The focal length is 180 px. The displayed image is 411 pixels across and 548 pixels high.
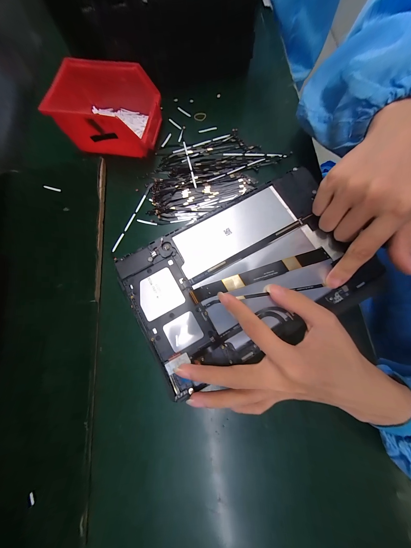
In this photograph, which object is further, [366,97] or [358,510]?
[358,510]

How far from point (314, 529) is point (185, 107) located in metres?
0.756

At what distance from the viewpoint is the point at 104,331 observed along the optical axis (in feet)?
1.044

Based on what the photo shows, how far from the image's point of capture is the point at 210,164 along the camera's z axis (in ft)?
0.993

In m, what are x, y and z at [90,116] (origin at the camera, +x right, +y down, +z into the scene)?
(-0.155, -0.214, 0.249)

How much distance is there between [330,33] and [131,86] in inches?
28.64

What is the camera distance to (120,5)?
0.807 feet

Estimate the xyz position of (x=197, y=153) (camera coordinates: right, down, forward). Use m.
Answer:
(-0.014, -0.205, 0.312)

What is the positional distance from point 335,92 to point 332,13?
27.13 inches

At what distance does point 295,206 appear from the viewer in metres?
0.201

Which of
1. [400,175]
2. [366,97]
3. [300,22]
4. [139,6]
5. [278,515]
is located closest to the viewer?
[400,175]

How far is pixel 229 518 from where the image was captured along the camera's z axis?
0.296m

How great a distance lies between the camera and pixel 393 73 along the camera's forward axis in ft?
0.502

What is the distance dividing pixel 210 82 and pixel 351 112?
0.915 ft

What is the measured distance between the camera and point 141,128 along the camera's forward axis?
0.321 m

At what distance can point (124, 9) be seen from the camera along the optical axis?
24.9cm

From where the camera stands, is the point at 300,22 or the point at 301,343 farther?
the point at 300,22

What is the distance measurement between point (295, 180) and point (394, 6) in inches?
7.14

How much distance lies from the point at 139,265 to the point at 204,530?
408mm

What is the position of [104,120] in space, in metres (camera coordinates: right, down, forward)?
(-0.140, -0.212, 0.254)

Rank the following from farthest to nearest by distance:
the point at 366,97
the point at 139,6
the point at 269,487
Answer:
1. the point at 269,487
2. the point at 139,6
3. the point at 366,97

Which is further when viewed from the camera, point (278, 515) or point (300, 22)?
point (300, 22)

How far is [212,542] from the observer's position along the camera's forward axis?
264mm
